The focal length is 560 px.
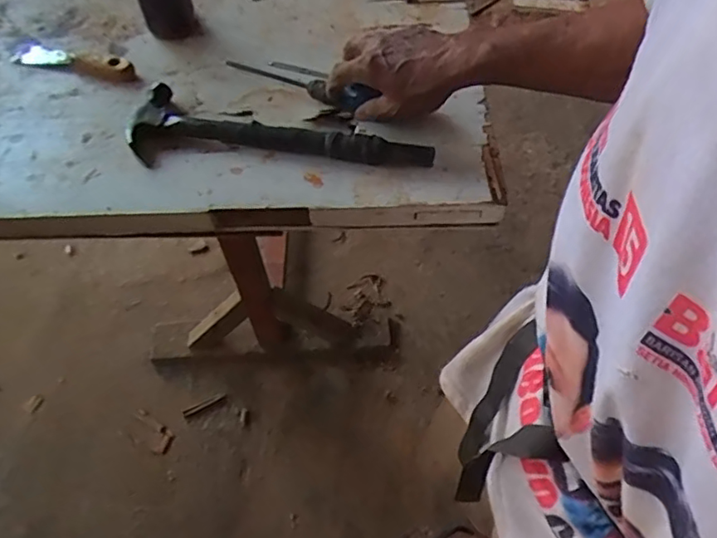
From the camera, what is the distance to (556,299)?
1.070 feet

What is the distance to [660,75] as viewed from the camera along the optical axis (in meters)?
0.215

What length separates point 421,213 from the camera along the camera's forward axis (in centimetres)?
57.4

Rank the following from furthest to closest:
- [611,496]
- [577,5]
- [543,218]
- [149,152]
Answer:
[577,5]
[543,218]
[149,152]
[611,496]

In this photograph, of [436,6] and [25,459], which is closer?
[436,6]

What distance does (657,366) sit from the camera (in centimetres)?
22.7

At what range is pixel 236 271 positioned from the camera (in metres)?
1.192

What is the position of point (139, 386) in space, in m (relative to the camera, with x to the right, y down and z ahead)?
(-0.531, 0.284, 1.366)

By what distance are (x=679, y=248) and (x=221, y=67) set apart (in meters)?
0.612

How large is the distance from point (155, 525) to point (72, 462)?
25.2cm

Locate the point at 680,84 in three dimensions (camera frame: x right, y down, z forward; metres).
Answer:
(0.114, -0.065, 0.199)

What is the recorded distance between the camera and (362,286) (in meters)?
1.502

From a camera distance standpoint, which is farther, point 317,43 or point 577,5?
point 577,5

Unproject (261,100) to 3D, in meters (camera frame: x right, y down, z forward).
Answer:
(-0.111, -0.194, 0.650)

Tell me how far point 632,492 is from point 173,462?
3.880 ft

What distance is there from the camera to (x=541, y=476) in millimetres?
386

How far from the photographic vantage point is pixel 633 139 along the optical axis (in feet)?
0.770

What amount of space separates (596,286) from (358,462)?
1.083 metres

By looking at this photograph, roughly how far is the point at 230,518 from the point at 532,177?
125.9cm

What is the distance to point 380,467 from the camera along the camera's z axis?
1.275 metres

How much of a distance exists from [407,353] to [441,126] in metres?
0.854

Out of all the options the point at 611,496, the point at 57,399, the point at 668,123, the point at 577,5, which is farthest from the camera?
the point at 577,5

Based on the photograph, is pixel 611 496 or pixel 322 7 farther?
pixel 322 7
